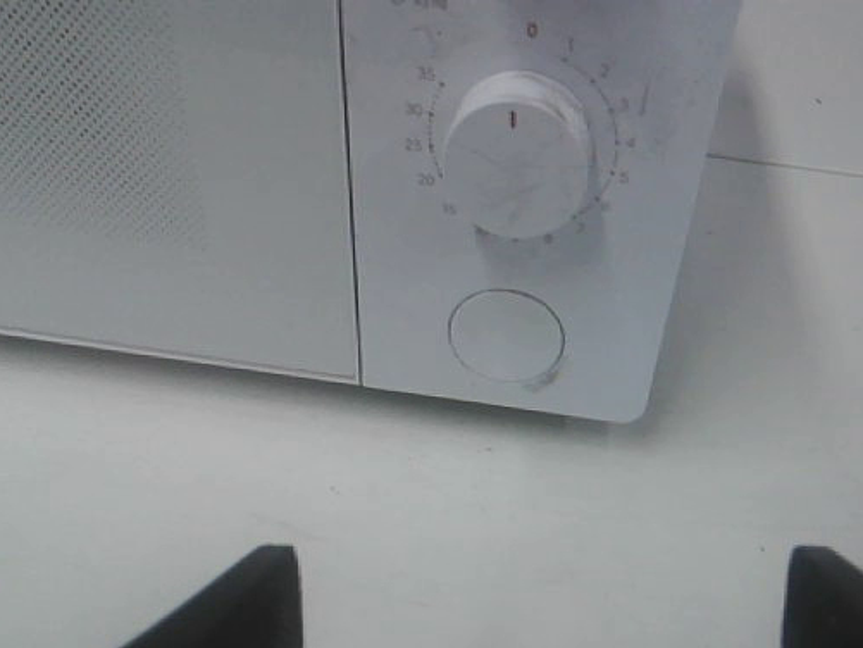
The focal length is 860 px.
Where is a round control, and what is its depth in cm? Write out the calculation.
Location: (517, 150)
Edges: (518, 73), (518, 238)
Size in pixels = 238 - 73 = 165 px
Real size ~ 4.0 cm
Depth = focal length * real size / size in pixels = 860 * 4.0 / 165 = 20.8 cm
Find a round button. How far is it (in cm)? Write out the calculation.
Location: (505, 335)
Edges: (450, 336), (564, 336)
Size in pixels = 564 - 450 = 114 px
Real size ~ 3.5 cm
Depth = focal length * real size / size in pixels = 860 * 3.5 / 114 = 26.4 cm
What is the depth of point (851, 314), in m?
0.380
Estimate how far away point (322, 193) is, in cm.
23.9
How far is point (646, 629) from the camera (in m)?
0.240
